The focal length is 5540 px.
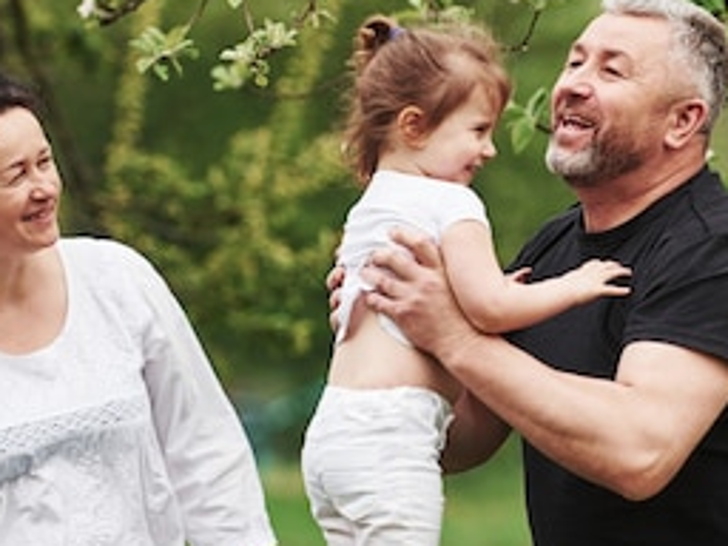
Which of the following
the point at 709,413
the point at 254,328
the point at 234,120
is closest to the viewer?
the point at 709,413

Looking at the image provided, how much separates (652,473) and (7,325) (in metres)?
1.50

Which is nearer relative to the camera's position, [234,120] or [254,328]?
[254,328]

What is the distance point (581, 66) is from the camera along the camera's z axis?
330 inches

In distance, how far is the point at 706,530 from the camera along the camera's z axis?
809 centimetres

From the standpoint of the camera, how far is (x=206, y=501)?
29.7 feet

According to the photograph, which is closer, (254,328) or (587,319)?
(587,319)

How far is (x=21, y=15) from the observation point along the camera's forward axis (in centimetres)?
2053

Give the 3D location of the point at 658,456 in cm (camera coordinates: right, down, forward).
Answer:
(41, 26, 774)

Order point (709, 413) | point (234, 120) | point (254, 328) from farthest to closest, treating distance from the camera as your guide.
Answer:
point (234, 120) → point (254, 328) → point (709, 413)

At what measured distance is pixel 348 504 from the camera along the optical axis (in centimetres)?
839

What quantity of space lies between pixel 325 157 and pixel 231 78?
1751 centimetres

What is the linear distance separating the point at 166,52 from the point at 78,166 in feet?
35.1

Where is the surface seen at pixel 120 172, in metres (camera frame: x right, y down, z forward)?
(-0.99, -0.41, 22.57)

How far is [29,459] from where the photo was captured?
8664 millimetres

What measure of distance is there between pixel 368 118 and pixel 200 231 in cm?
1312

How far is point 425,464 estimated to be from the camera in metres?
8.43

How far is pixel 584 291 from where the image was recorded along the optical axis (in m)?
8.08

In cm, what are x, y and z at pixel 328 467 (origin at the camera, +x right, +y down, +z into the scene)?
(-5, 30, 844)

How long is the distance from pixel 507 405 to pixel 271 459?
2368 inches

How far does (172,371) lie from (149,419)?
0.62 feet

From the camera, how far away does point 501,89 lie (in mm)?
8868
